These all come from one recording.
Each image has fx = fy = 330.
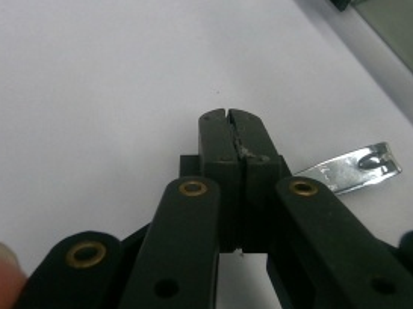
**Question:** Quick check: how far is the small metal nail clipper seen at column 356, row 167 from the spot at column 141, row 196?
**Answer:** 7.4 centimetres.

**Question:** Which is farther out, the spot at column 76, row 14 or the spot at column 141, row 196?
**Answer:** The spot at column 76, row 14.

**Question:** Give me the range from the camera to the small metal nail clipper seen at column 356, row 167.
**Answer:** 11.3 centimetres.

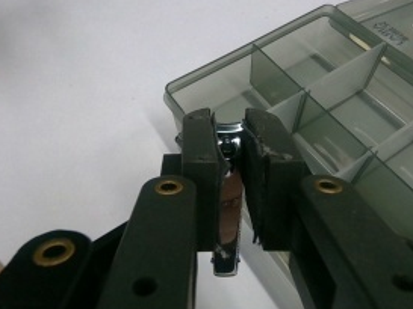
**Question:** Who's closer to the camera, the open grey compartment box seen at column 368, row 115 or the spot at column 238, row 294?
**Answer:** The spot at column 238, row 294.

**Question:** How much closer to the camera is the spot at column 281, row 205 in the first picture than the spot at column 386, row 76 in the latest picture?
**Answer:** 14.9 centimetres.

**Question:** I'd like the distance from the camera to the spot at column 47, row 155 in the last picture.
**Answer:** 22.0 centimetres.

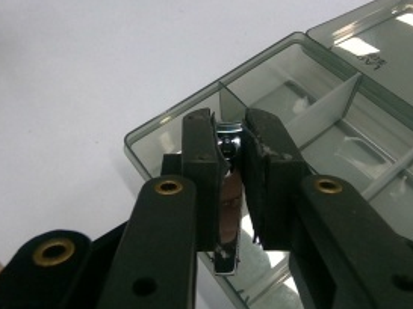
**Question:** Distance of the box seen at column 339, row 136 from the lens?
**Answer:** 21.0 centimetres.

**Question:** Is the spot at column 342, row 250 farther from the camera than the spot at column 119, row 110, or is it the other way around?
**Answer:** The spot at column 119, row 110.

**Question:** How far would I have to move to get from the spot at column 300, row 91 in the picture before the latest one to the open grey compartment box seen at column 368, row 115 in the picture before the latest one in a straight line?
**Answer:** 6.8 centimetres.

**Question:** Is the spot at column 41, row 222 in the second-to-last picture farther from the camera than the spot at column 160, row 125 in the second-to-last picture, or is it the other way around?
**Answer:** The spot at column 160, row 125 in the second-to-last picture.

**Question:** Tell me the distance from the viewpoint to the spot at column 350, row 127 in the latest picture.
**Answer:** 21.2 centimetres.

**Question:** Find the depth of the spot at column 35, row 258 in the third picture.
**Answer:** 5.8 centimetres.

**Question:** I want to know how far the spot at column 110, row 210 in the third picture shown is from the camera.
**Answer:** 19.7 centimetres.

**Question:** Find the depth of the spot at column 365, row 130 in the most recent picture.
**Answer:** 20.9 centimetres.

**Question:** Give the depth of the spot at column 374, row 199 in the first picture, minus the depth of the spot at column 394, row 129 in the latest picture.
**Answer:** -9.5 centimetres.

